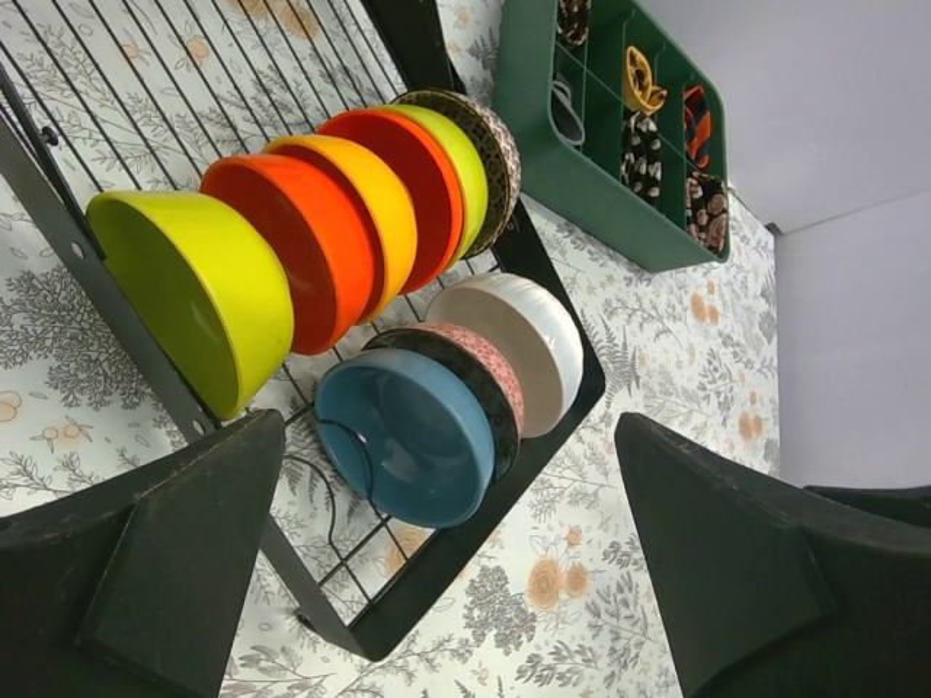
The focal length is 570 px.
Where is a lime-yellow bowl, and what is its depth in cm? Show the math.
Position in the image: (195, 269)
Opposite edges: (138, 192), (271, 372)
Span in pixels = sqrt((271 - 138)^2 + (372 - 192)^2) = 224 px
True span: about 9.3 cm
Distance = focal length * true span / span in pixels = 570 * 9.3 / 224 = 23.7 cm
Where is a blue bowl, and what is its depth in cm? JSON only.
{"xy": [422, 428], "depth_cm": 35.6}
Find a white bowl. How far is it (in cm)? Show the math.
Position in the image: (509, 309)
Opposite edges: (467, 279), (570, 403)
Span in pixels = sqrt((570 - 467)^2 + (403 - 279)^2) = 161 px
True span: about 10.2 cm
Distance = focal length * true span / span in pixels = 570 * 10.2 / 161 = 36.1 cm
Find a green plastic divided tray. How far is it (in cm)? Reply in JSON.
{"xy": [573, 181], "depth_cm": 50.8}
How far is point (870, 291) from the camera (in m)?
0.849
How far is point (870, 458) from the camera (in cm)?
77.7
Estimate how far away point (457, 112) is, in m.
0.348
